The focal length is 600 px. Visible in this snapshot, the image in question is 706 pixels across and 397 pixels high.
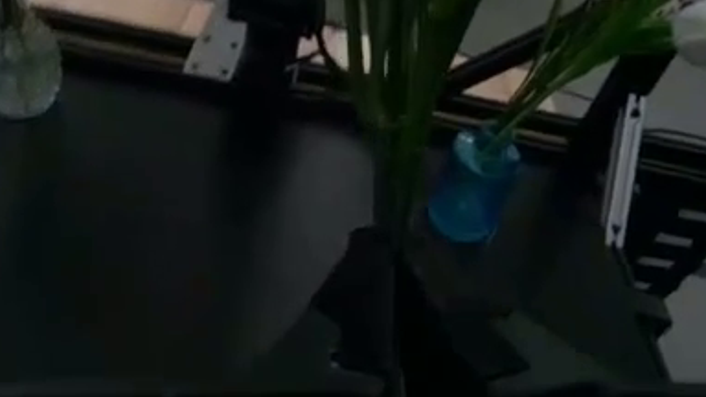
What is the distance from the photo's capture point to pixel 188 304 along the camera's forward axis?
443 mm

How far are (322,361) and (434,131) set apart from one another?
578mm

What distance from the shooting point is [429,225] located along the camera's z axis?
53.7 cm

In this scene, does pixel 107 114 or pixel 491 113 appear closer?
pixel 107 114

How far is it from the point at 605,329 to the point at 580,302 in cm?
3.0

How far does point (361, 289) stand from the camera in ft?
0.267

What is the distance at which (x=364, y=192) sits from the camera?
1.848 ft

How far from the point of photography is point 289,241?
502mm

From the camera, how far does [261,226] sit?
50.7 centimetres

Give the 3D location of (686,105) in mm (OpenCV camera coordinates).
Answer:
(1388, -387, 2467)

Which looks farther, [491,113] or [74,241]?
[491,113]

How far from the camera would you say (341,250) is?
1.666ft

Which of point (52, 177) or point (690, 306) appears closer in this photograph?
point (52, 177)

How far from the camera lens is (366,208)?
1.799 ft

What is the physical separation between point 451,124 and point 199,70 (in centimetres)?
26.8

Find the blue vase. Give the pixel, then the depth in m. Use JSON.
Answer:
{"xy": [469, 184], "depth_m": 0.480}

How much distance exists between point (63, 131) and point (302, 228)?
0.238 m

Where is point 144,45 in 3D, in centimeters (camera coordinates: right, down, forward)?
(-22.3, -16.3, 62.1)
